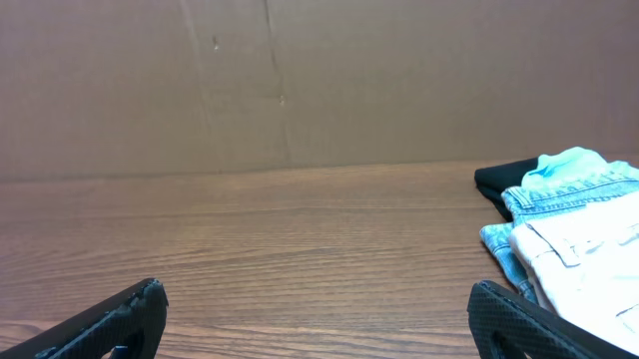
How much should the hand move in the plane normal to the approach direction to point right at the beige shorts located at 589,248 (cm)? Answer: The alignment correction needed for the beige shorts located at 589,248 in the gripper's own frame is 25 cm right and 11 cm down.
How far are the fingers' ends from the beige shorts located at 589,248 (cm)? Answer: About 33 cm from the beige shorts located at 589,248.
